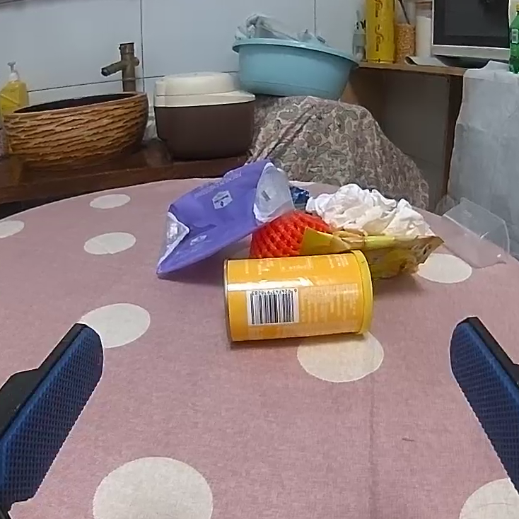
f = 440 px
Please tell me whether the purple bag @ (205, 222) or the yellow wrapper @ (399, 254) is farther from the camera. the purple bag
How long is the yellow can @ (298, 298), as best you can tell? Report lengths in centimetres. ~11.1cm
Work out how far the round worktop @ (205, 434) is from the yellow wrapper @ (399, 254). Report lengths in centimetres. ~23.5cm
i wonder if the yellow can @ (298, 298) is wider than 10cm no
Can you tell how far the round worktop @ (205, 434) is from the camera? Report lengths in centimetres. ~24.7cm
